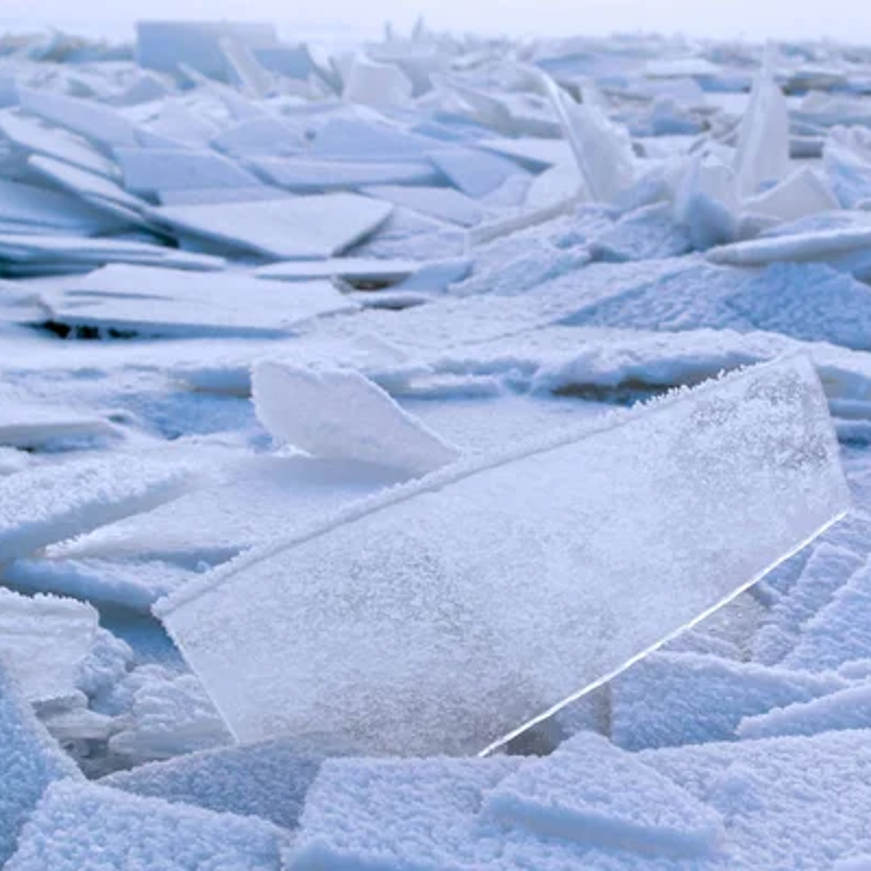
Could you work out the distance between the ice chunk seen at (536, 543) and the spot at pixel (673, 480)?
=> Close to 0.16m.
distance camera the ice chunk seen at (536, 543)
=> I'd say 1.68m.
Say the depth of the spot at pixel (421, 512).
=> 1.66m.
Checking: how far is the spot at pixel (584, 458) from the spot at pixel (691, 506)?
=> It comes to 0.11m.
